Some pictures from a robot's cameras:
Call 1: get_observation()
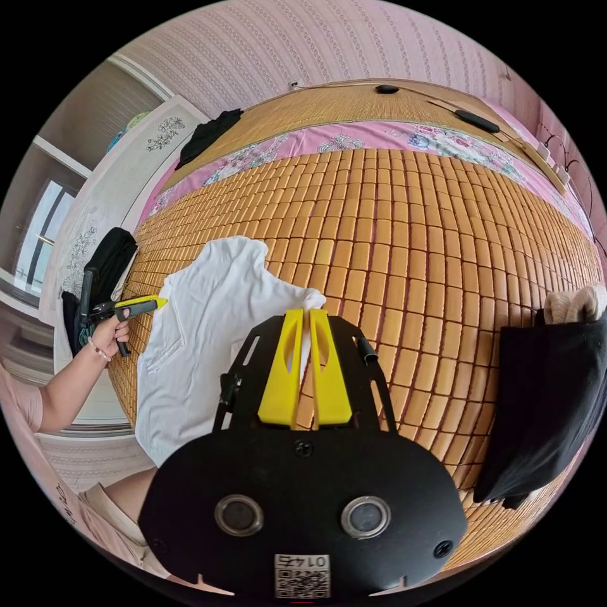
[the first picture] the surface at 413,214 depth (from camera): 20.8cm
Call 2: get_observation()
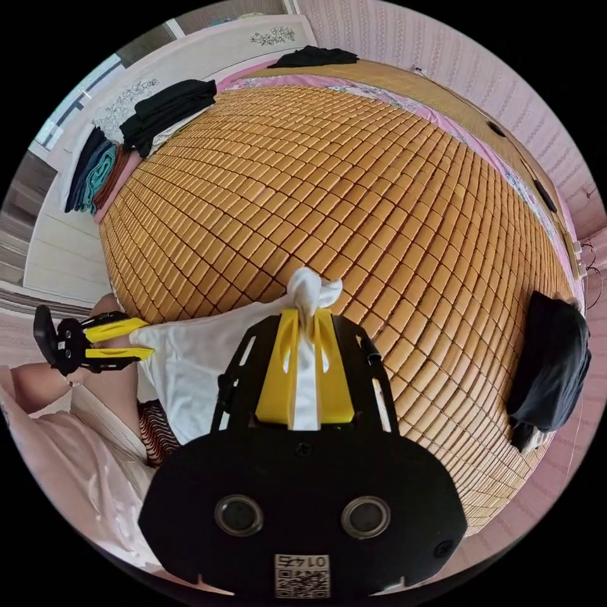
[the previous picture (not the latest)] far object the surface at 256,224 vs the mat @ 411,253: The surface at 256,224
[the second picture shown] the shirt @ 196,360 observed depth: 22.7cm
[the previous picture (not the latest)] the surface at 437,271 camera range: 18.2cm
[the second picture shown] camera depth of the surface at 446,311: 20.3cm
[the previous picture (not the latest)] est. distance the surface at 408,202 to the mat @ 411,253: 9.5cm
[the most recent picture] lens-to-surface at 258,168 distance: 27.1cm
